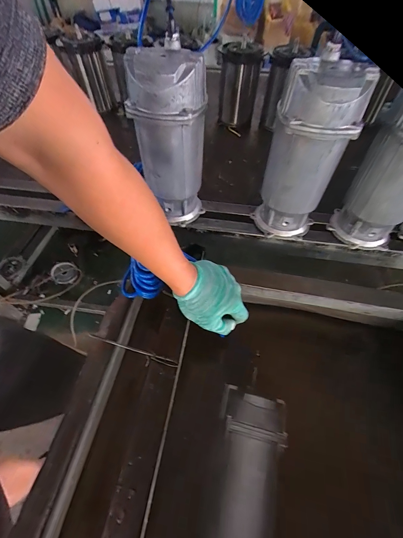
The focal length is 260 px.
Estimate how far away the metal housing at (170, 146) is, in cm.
50.6
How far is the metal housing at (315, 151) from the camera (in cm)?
48.9
